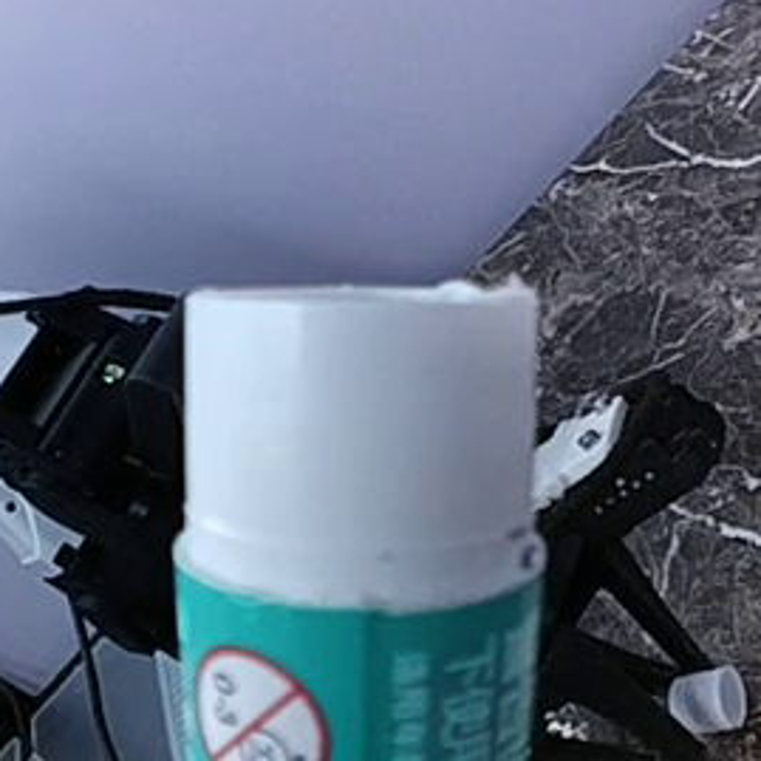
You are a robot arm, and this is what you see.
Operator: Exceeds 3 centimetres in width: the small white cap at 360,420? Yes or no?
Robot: no
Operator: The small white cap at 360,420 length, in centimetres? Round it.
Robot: 2 centimetres
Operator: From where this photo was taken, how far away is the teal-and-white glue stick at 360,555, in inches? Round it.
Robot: 2 inches
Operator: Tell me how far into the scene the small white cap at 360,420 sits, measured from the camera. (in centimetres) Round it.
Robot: 5 centimetres
